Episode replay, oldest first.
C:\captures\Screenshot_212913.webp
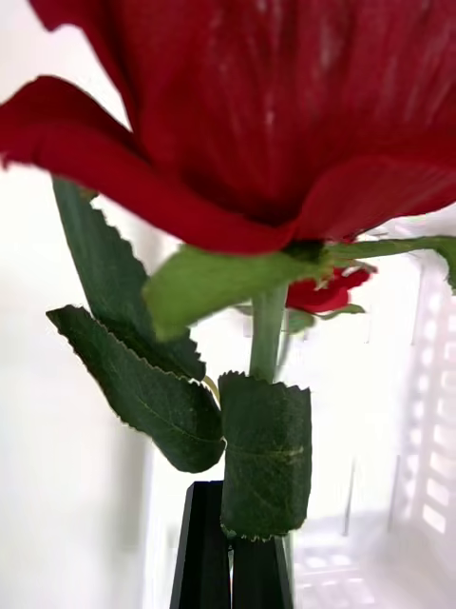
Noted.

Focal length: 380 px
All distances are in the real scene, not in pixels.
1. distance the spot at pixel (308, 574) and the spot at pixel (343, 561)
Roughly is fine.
4 centimeters.
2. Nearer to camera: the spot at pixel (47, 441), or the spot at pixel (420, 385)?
The spot at pixel (47, 441).
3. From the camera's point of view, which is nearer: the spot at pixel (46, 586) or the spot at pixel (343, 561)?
The spot at pixel (46, 586).
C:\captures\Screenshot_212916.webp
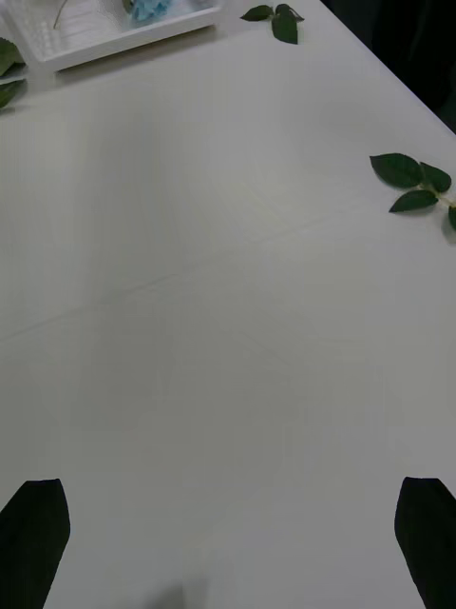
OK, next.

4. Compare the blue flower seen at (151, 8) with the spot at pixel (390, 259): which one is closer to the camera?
The spot at pixel (390, 259).
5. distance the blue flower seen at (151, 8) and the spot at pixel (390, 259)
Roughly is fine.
63 centimeters.
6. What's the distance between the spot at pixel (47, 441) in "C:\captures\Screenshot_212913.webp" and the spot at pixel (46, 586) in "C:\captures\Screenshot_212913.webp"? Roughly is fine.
12 centimeters.
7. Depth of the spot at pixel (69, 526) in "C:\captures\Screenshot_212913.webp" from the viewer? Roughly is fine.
29 centimeters.
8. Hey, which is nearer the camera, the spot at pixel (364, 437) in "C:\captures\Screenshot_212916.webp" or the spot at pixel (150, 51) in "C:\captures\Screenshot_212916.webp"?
The spot at pixel (364, 437) in "C:\captures\Screenshot_212916.webp".
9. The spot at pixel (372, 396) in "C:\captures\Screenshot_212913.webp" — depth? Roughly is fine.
34 centimeters.
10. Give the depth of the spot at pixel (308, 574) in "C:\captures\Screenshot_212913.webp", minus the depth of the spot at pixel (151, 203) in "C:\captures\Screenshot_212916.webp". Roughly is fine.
-17 centimeters.
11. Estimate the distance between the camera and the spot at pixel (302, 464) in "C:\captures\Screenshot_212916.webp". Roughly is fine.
34 centimeters.
